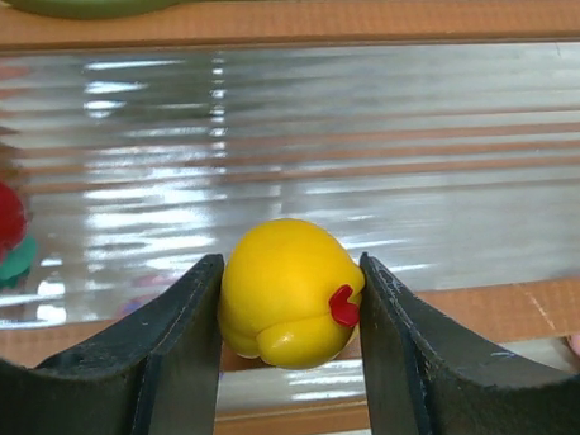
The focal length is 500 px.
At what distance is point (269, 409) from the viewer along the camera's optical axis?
28.8 cm

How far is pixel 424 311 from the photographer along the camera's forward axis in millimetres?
98

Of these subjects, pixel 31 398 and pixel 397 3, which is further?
pixel 397 3

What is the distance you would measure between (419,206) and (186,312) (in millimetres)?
233

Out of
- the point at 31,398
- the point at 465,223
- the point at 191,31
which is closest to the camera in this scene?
the point at 31,398

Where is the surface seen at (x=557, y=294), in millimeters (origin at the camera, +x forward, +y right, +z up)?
(177, 96, -28)

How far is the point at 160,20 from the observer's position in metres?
0.20

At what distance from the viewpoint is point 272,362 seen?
0.11 metres

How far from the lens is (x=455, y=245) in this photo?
0.32 meters

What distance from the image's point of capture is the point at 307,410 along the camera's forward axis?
283mm

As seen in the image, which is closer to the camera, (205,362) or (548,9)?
(205,362)

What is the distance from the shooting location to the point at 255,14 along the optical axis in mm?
200

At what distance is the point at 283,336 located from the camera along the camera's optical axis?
110mm

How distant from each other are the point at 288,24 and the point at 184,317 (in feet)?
0.47

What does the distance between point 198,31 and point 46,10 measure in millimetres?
58

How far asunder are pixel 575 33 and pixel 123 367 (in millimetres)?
234

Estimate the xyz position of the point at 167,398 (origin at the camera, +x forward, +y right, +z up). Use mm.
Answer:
(82, -20, -29)
